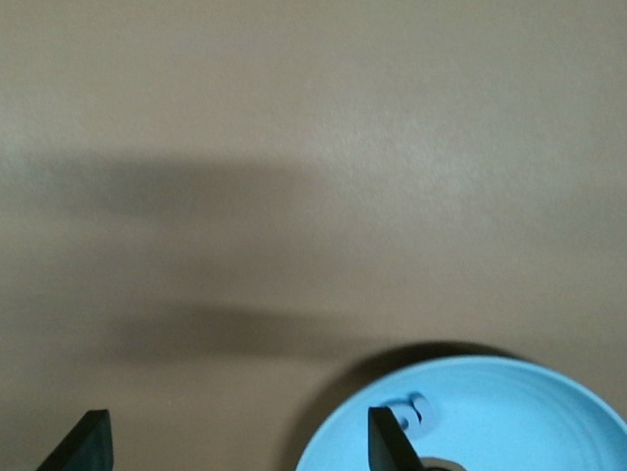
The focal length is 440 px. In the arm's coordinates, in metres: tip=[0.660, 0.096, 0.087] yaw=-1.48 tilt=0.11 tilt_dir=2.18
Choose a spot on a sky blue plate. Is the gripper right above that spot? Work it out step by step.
Sky blue plate: at (514, 411)
Where the gripper would land: (263, 333)
Error right in the image ≈ 0.142 m
Error up in the image ≈ -0.043 m
Image right, in the arm's axes = (cos(yaw), sin(yaw)) = (cos(-1.48), sin(-1.48)) = (0.091, -0.996)
Image up, in the arm's axes = (-sin(yaw), cos(yaw)) = (0.996, 0.091)
Move = error right × image right + error up × image up = 0.142 × (0.091, -0.996) + (-0.043) × (0.996, 0.091) = (-0.030, -0.145) m
New position = tip + move = (0.660, 0.096) + (-0.030, -0.145) = (0.630, -0.049) m
Distance to move = √((-0.030)² + (-0.145)²) = 0.148 m
Lined up (within 0.02 m)? 0.148 ≥ 0.02, so no
